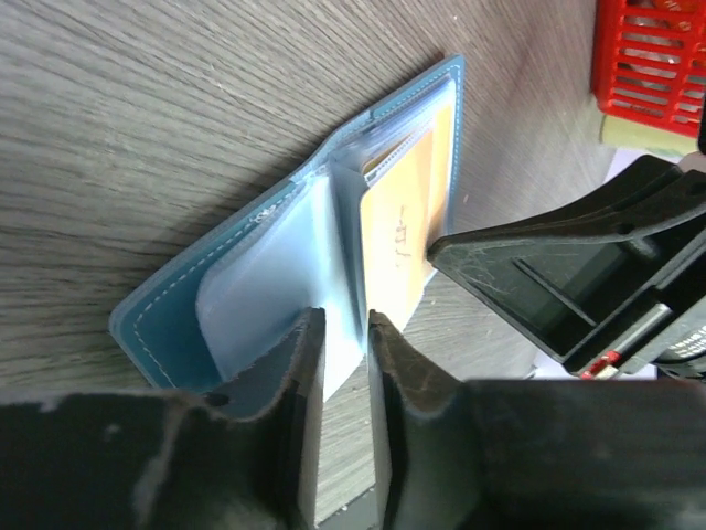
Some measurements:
Q: I need the depth offset of the point at x=624, y=162 relative to the point at x=633, y=326, please. Report lengths in cm. Roughly is fine. Number only.
A: 47
Q: I need the depth offset of the point at x=253, y=279 relative to the point at x=59, y=184, please. Report lengths in cm. Roughly is fine. Number only.
A: 4
Q: I need the depth offset of the point at x=257, y=192 relative to the point at x=156, y=296, please. Report lengths in cm. Roughly is fine. Number only.
A: 2
Q: Tell me how far into the scene the point at x=228, y=107 sits, measured from the camera. Report lengths in cm. Roughly is fine. Number only.
A: 10
Q: Now find how far the point at x=633, y=326 is from the point at x=253, y=279. Report lengths in cm. Roughly is fine. Number only.
A: 17
